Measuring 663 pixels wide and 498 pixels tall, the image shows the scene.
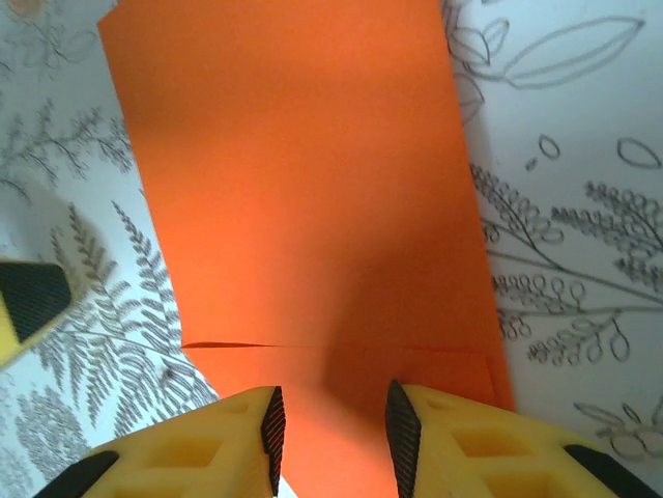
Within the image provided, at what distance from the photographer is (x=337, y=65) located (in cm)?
8.9

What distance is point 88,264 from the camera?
0.15 meters

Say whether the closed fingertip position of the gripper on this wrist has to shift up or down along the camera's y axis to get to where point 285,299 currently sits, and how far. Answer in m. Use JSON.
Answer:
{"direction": "up", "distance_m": 0.022}

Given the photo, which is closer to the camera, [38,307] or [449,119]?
[449,119]

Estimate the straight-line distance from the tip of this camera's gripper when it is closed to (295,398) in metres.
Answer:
0.02

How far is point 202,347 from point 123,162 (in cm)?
6.7

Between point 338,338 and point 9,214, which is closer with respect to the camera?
point 338,338

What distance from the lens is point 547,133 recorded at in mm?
72

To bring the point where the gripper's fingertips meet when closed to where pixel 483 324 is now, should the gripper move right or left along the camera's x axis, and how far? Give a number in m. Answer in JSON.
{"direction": "right", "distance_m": 0.029}

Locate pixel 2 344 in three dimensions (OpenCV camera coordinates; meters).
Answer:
(-0.106, 0.031, 0.127)

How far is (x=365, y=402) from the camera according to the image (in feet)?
0.32

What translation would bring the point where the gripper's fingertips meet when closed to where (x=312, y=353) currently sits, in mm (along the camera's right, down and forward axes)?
(-7, -9, 11)

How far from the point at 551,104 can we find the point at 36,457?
265 millimetres

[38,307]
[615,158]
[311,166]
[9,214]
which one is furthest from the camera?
[9,214]

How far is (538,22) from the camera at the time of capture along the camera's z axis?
7.0cm

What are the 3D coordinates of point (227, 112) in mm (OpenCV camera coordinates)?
(-29, -36, 107)

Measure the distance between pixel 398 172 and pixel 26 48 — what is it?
0.16 meters

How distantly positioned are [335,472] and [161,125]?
4.36 inches

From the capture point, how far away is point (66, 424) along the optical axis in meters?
0.18

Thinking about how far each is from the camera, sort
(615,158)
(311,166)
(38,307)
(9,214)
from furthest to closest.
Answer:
(9,214) → (38,307) → (311,166) → (615,158)

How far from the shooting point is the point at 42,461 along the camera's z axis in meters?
0.20

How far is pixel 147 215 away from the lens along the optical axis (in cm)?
13.2

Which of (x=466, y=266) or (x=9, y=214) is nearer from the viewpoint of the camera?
(x=466, y=266)

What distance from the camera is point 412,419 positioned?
75mm

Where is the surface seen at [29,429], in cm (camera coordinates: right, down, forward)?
(-15.4, 9.1, 20.2)

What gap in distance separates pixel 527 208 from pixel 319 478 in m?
0.09

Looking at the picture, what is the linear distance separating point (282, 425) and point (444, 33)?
9.1 centimetres
